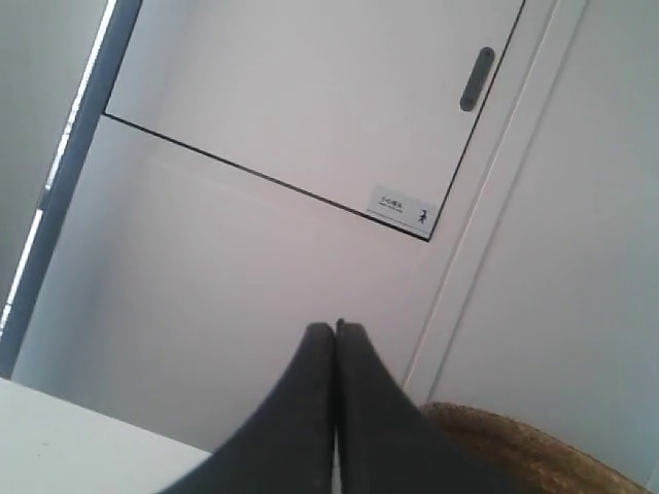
**Question:** The pale cabinet door at [310, 94] — depth? Give it in inches. No need to be exact.
**Answer:** 45 inches

**Question:** Say how far the pale cabinet door at [310, 94] is from point [374, 142]. Give it in inches. No need to be exact.
**Answer:** 7 inches

**Question:** So which is further, point [390, 432] or point [551, 309]?
**Answer:** Point [551, 309]

**Question:** Range to point [374, 142]? Give it in inches. No need to be exact.
**Answer:** 45 inches

**Question:** what depth is point [651, 142] at
Give it in inches. No need to be exact.
**Answer:** 45 inches

